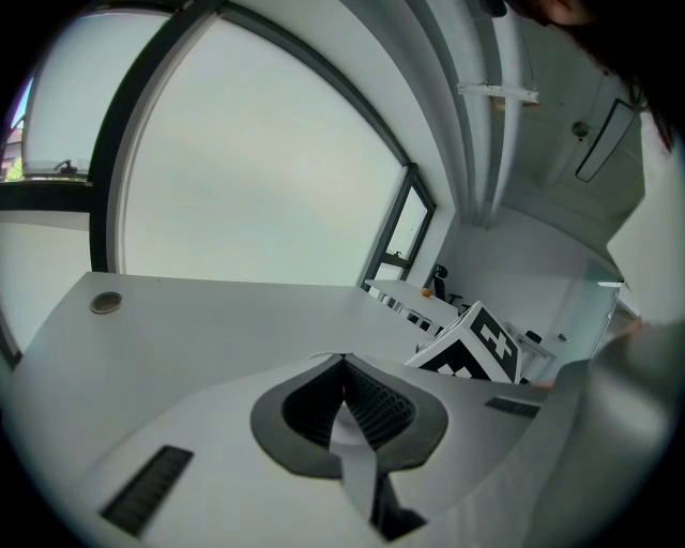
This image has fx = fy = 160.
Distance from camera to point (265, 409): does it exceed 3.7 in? nope
